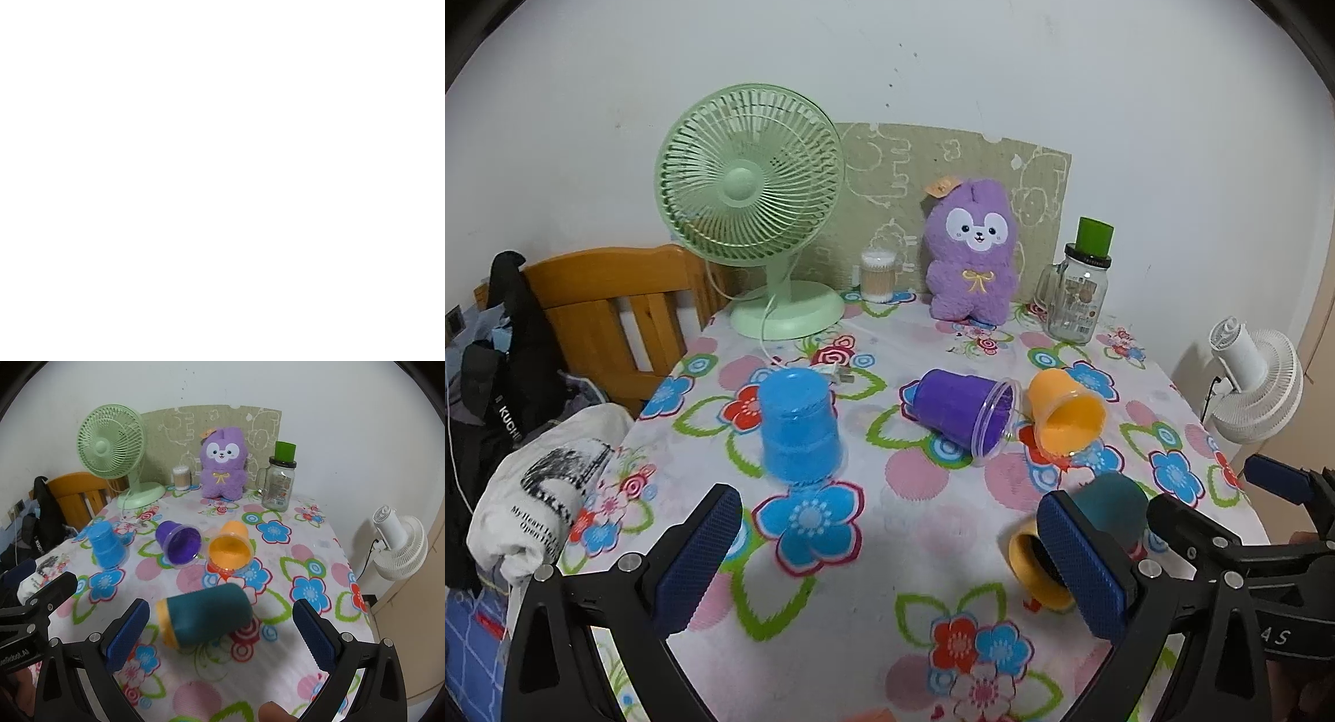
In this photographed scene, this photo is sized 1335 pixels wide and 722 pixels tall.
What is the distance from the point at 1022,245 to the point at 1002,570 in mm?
516

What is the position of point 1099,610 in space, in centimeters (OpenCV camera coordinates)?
(5.1, 5.9, 5.9)

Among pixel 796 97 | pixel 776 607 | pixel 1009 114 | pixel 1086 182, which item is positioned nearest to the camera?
pixel 776 607

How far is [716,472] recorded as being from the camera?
0.28 meters

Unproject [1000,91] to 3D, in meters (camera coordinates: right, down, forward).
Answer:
(0.173, -0.426, 0.418)

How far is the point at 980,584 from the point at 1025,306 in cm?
49.7

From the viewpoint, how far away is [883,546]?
23.1cm

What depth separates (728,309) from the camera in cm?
53.1

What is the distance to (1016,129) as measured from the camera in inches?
17.87

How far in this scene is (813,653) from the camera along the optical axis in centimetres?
16.0

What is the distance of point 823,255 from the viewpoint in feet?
1.90

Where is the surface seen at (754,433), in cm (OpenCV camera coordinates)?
(-12.9, 6.8, 31.8)

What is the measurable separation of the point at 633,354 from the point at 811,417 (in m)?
0.69

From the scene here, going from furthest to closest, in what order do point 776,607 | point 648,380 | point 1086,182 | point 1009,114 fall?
point 648,380, point 1086,182, point 1009,114, point 776,607

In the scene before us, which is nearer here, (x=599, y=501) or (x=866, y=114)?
(x=599, y=501)

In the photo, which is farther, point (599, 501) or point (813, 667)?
point (599, 501)

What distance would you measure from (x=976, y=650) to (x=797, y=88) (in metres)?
0.69

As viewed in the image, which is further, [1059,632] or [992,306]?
[992,306]

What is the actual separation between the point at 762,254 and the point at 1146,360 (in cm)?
58.9

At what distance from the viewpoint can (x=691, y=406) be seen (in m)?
0.34

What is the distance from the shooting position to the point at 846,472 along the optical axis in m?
0.29

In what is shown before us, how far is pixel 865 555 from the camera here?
8.83 inches

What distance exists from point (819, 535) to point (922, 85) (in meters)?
0.59
